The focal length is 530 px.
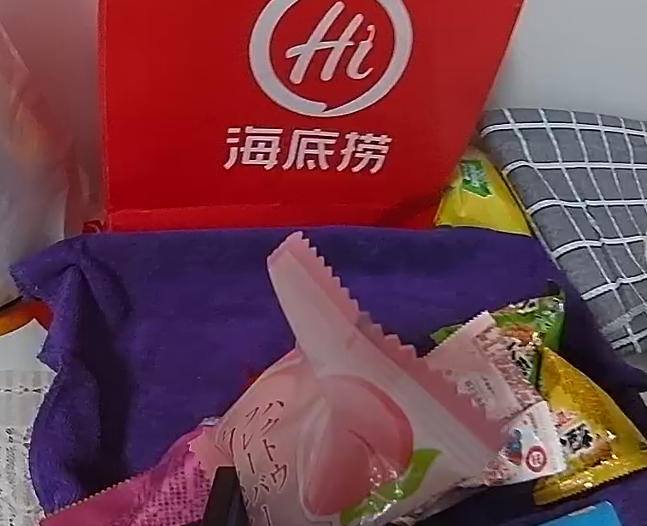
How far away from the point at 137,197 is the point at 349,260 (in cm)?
14.0

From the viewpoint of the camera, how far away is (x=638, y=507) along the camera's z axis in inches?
9.44

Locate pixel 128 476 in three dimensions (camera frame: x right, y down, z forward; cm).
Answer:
(-8.9, 9.6, 21.4)

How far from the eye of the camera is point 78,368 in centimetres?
21.5

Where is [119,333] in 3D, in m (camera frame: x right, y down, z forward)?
(-0.112, 0.036, 0.272)

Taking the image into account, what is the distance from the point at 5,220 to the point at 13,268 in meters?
0.03

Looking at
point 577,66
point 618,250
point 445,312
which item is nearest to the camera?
point 445,312

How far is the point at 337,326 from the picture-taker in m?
0.09

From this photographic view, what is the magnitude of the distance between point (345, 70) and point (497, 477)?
0.22 metres

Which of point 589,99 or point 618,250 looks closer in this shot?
point 618,250

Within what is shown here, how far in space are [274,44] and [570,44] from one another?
1.106 ft

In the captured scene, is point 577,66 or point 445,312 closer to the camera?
point 445,312

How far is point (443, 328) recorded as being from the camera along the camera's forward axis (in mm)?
327

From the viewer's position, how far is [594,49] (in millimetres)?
445

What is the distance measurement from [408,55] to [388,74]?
0.053 ft

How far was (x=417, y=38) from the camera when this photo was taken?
26.5 cm

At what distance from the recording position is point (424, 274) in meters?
0.36

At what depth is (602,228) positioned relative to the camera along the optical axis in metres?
0.42

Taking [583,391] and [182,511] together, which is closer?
[182,511]

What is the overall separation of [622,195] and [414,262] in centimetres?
27.1

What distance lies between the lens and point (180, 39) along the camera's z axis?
22.7 cm

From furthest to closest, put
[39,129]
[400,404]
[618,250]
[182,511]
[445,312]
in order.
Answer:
[618,250] > [445,312] > [39,129] > [182,511] > [400,404]

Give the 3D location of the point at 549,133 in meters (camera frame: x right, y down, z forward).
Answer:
(0.205, -0.123, 0.440)
